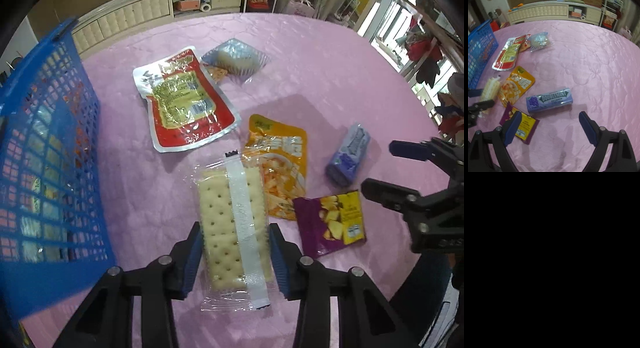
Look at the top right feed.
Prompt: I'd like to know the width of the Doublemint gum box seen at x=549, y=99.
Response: around 2.7 cm

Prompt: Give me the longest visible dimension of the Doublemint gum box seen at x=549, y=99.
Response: around 7.5 cm

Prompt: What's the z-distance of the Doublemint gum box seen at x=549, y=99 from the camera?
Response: around 12.7 cm

